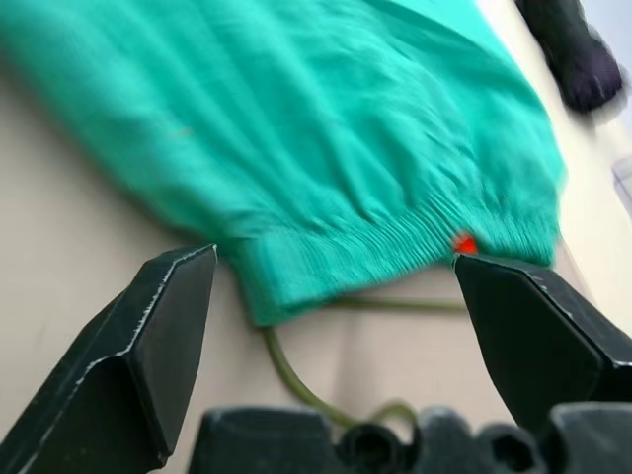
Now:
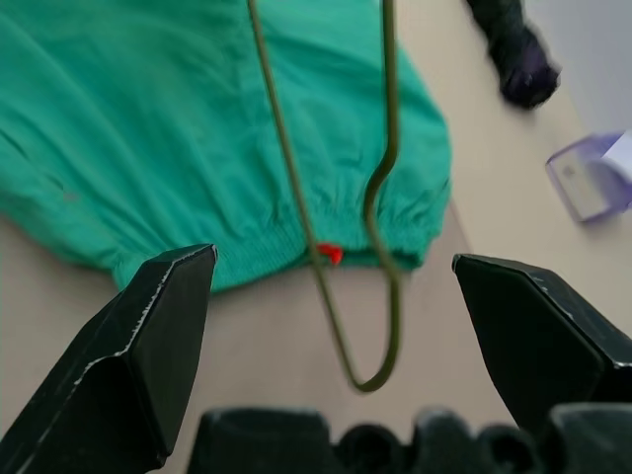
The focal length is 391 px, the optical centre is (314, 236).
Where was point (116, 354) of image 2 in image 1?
on the gripper
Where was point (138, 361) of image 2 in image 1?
on the gripper
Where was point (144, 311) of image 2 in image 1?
on the gripper
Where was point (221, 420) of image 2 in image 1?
on the gripper
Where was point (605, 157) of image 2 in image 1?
out of view
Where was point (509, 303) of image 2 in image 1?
on the gripper
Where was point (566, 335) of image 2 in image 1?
on the gripper
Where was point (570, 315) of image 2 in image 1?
on the gripper
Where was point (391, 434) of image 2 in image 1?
on the gripper
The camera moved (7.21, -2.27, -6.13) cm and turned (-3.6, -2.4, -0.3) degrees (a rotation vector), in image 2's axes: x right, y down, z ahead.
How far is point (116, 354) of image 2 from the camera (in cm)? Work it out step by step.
Same point in image 1: it moves with the camera, so can't triangulate
Depth by eye: about 5.6 cm
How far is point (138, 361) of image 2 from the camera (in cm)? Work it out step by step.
Same point in image 1: it moves with the camera, so can't triangulate
Depth by eye: about 5.8 cm
